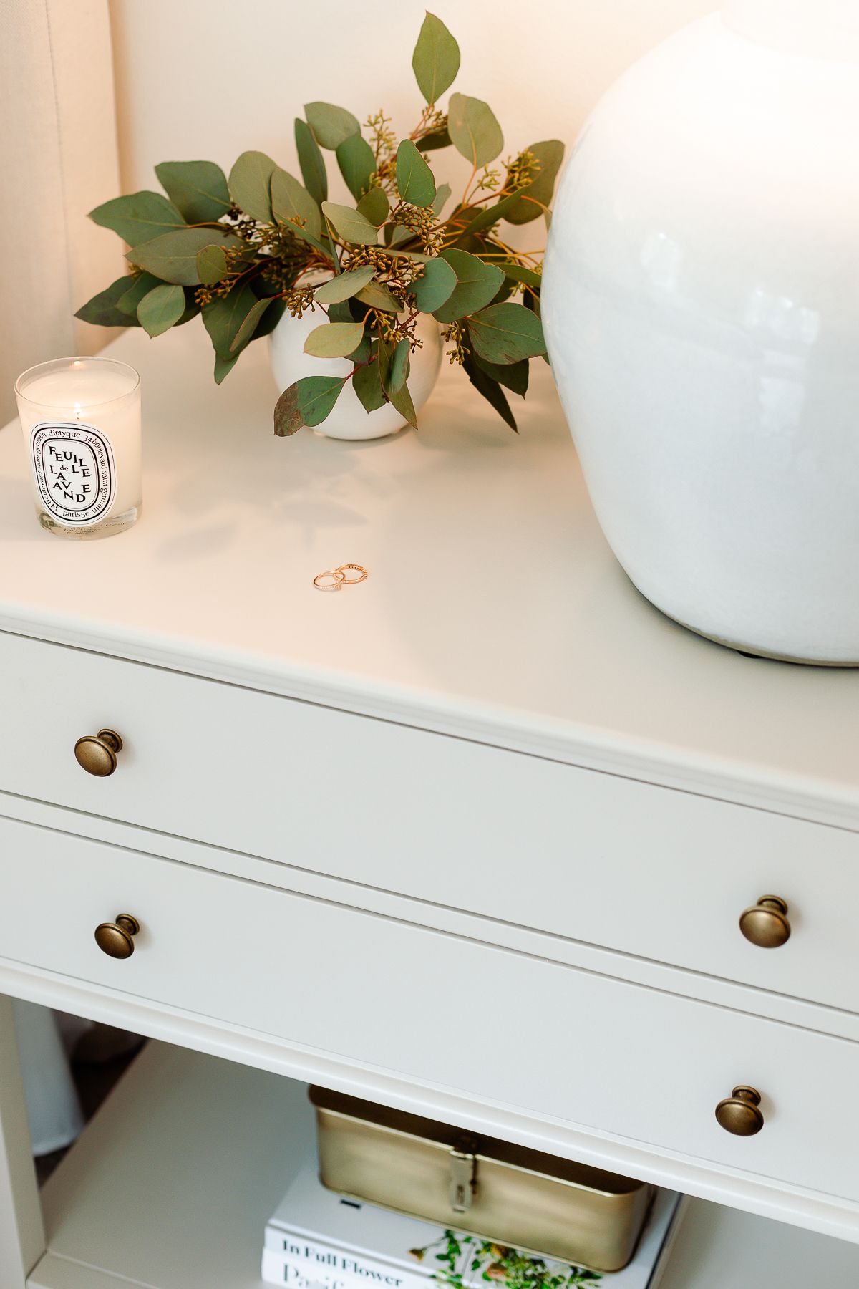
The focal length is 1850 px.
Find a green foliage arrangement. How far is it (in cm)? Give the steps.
Pixel: (351, 249)
Opposite edges: (76, 315), (547, 222)
Span in pixels = sqrt((547 - 76)^2 + (315 - 222)^2) = 480 px
Actual span: about 29.5 cm
Depth = focal length * actual span / span in pixels = 1850 * 29.5 / 480 = 113.7 cm
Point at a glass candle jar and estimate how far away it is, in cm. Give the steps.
Pixel: (83, 444)
Opposite edges: (74, 359), (93, 536)
Span in pixels = sqrt((93 - 74)^2 + (536 - 359)^2) = 178 px
Actual span: about 10.3 cm
Depth = focal length * actual span / span in pixels = 1850 * 10.3 / 178 = 107.1 cm
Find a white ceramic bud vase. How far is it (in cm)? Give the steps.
Pixel: (348, 399)
Opposite edges: (270, 359), (432, 392)
Span in pixels = sqrt((432 - 270)^2 + (392 - 359)^2) = 165 px
Actual span: about 10.4 cm
Depth = focal length * actual span / span in pixels = 1850 * 10.4 / 165 = 116.6 cm
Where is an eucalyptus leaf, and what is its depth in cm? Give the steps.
Pixel: (178, 253)
Opposite edges: (133, 263), (237, 238)
Span in pixels = sqrt((237 - 133)^2 + (263 - 238)^2) = 107 px
Actual span: about 6.6 cm
Depth = focal length * actual span / span in pixels = 1850 * 6.6 / 107 = 114.1 cm
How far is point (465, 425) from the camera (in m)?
1.221
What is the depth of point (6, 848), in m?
1.147
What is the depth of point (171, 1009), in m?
1.178
